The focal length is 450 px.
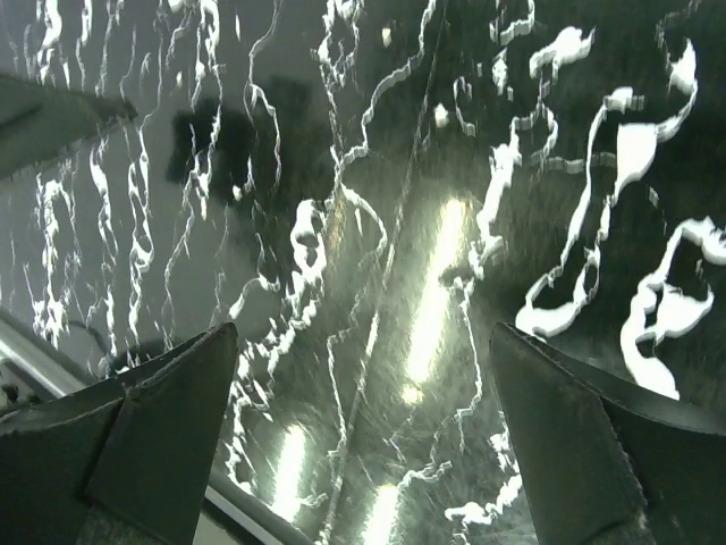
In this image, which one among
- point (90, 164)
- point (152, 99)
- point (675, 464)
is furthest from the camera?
point (90, 164)

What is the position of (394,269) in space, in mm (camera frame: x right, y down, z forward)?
(13, -4, 221)

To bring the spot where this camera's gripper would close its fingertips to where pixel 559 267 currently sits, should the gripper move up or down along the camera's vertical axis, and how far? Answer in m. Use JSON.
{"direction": "up", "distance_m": 0.023}

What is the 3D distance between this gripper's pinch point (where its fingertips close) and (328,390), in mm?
113

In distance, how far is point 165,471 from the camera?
96mm

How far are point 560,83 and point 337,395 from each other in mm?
186

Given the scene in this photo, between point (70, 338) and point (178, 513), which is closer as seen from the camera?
point (178, 513)

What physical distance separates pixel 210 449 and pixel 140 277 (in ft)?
0.83

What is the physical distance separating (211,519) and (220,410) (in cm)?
24.7

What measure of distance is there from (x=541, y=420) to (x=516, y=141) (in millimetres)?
120

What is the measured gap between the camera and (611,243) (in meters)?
0.17

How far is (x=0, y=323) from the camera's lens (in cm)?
48.7

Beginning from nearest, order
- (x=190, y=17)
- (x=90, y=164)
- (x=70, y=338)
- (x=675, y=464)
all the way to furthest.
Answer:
(x=675, y=464)
(x=190, y=17)
(x=90, y=164)
(x=70, y=338)

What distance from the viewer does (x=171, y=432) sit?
0.10 meters

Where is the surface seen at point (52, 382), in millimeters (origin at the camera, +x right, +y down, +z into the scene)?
(-309, 103, 431)

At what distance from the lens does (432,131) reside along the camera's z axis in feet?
0.66

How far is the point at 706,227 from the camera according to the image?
0.504 ft

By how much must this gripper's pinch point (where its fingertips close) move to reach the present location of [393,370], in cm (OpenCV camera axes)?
(1.5, 2.8, 7.8)

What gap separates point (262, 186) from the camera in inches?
10.26

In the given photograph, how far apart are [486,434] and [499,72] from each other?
159 mm

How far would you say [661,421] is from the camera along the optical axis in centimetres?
6.8

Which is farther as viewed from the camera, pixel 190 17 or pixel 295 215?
pixel 190 17

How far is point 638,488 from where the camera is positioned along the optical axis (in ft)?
0.23

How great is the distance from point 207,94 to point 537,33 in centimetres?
19.7

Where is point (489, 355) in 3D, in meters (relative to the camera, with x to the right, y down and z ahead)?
(0.055, 0.035, 0.200)

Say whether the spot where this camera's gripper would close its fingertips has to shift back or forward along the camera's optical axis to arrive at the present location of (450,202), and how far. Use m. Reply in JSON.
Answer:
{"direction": "forward", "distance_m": 0.052}

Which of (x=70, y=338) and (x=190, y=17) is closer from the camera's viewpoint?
(x=190, y=17)
